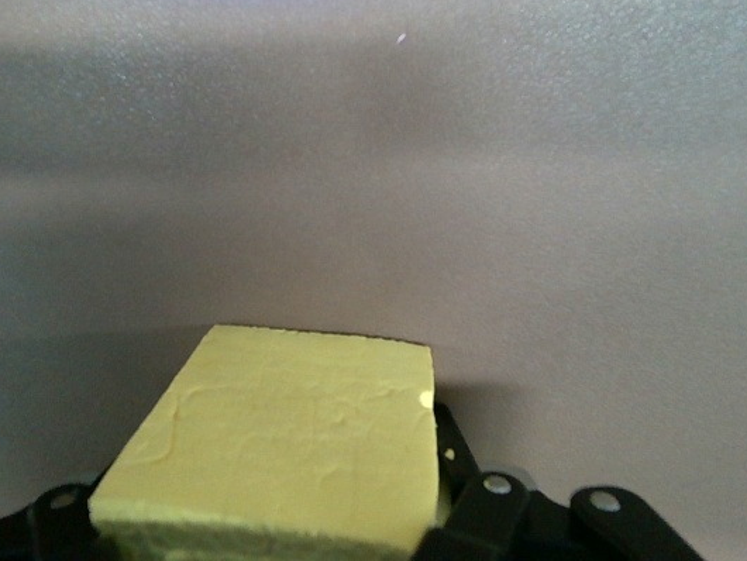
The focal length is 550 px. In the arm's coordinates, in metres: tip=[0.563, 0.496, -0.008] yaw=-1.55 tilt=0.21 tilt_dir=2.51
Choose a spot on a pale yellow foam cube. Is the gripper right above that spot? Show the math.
Pale yellow foam cube: pixel (284, 436)
Going straight down, the gripper lands at: (305, 423)
Gap right in the image ≈ 0.006 m (as if seen from straight overhead; perspective puts the point's pixel left of the landing spot)
Gap up in the image ≈ 0.034 m (as if seen from straight overhead; perspective puts the point's pixel below the landing spot)
Image right, in the arm's axes = (cos(yaw), sin(yaw)) = (cos(-1.55), sin(-1.55)) = (0.021, -1.000)
Image up, in the arm's axes = (-sin(yaw), cos(yaw)) = (1.000, 0.021)
Move = gap right × image right + gap up × image up = 0.006 × (0.021, -1.000) + 0.034 × (1.000, 0.021) = (0.034, -0.005) m
Goal = tip + move = (0.563, 0.496) + (0.034, -0.005) = (0.597, 0.491) m
Distance to move = √(0.034² + (-0.005)²) = 0.034 m
Lined up (within 0.02 m)? 0.034 ≥ 0.02, so no
